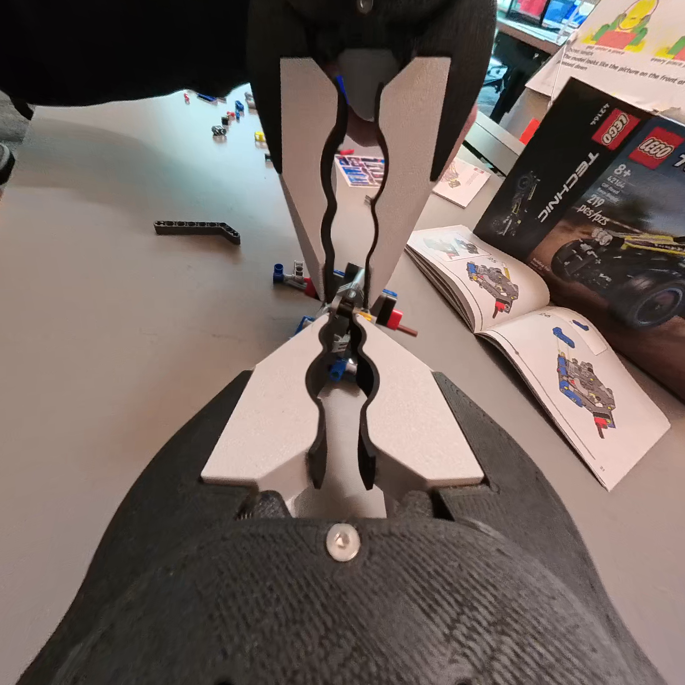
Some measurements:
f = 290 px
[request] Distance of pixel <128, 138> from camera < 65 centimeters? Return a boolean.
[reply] True
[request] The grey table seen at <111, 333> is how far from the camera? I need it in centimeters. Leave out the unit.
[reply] 18.0
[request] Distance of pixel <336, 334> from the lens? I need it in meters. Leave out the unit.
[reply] 0.154
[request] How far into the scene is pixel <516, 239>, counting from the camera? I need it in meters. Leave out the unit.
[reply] 0.295
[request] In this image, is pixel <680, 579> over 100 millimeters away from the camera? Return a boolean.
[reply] True
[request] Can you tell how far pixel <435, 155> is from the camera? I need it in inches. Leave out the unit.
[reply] 4.7
